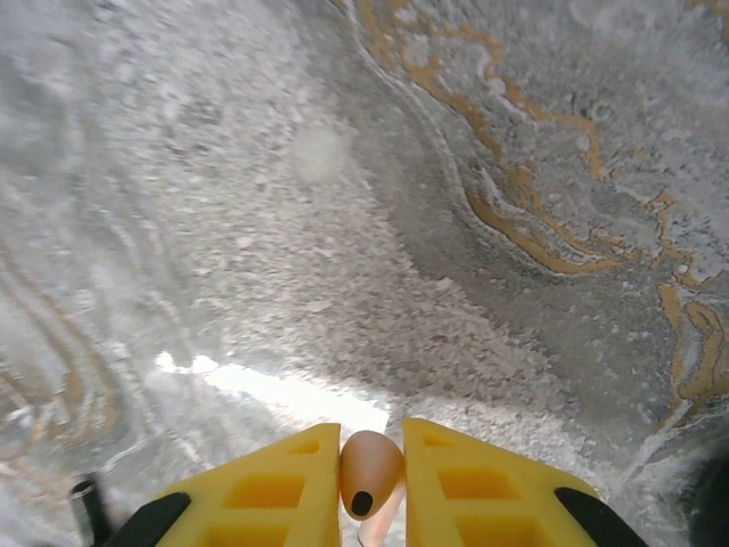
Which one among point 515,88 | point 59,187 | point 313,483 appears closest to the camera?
point 313,483

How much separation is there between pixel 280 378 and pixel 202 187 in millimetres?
50

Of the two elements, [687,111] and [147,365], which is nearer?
[687,111]

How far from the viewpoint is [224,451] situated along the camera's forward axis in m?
0.12

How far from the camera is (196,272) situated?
0.11m

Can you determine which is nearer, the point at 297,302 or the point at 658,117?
the point at 658,117

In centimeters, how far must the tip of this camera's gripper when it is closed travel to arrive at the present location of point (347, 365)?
2.1

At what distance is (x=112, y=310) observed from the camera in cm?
11.6

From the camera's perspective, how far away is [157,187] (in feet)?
0.34

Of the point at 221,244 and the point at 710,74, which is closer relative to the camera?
the point at 710,74

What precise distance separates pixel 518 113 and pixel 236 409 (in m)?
0.10

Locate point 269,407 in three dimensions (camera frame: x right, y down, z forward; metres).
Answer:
(-0.025, 0.035, 0.115)

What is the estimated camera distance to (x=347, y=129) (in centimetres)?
9.4

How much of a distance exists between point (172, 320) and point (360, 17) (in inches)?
3.29

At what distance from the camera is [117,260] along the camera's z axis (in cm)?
11.2

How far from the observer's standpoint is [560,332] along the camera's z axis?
0.10 m

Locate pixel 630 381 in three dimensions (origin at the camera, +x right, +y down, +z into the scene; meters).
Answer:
(0.059, 0.024, 0.098)

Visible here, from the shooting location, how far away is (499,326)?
0.10m

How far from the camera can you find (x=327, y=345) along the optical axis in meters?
0.11

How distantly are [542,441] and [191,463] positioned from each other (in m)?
0.09

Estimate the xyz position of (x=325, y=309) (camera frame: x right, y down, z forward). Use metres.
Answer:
(-0.010, 0.008, 0.106)

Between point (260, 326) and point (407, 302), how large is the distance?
0.121 feet

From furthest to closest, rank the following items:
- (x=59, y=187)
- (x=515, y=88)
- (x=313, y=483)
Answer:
(x=59, y=187), (x=515, y=88), (x=313, y=483)

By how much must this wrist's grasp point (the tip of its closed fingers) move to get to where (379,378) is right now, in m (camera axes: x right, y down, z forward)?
(0.002, -0.010, 0.014)

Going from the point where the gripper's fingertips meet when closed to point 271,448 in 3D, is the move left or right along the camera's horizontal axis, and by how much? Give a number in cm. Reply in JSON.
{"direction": "left", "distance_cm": 1.8}

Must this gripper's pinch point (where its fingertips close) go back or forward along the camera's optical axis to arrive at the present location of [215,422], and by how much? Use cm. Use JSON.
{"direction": "forward", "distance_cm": 2.6}

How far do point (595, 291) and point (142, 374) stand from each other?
114 mm
